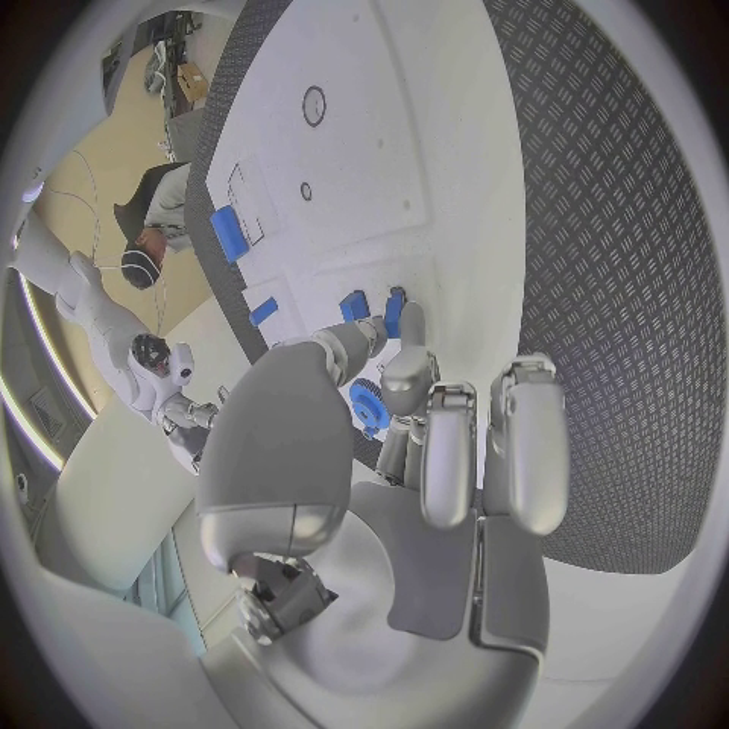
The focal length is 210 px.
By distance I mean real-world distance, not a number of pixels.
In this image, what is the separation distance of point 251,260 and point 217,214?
71 mm

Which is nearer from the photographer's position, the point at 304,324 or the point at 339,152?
the point at 339,152

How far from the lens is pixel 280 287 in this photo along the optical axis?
0.726 ft

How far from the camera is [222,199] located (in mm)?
221

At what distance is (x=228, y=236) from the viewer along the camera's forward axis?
21.2 centimetres

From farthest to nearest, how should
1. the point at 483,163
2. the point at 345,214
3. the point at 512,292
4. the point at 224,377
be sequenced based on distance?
the point at 224,377, the point at 345,214, the point at 512,292, the point at 483,163

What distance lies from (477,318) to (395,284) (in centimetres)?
5.6

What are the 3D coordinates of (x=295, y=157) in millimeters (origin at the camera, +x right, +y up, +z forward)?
(-56, 129, 123)

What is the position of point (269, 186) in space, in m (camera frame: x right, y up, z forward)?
(-0.094, 0.138, 0.156)

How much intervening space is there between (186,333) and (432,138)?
1.50 meters

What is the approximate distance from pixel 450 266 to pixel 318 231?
104 mm

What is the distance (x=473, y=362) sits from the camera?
130 millimetres

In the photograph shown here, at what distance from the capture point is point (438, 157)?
0.08 metres

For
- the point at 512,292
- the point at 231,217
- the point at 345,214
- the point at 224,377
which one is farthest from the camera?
the point at 224,377

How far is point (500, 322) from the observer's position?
0.348ft

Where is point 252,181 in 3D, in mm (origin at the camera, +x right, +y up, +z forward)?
(-110, 142, 150)

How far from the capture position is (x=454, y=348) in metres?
0.13

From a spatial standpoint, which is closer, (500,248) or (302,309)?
(500,248)

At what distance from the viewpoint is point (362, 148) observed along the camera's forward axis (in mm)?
95

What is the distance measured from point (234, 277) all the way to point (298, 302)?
23.4cm

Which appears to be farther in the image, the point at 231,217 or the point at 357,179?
the point at 231,217

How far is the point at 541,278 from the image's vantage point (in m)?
0.09

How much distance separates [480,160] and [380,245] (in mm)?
73
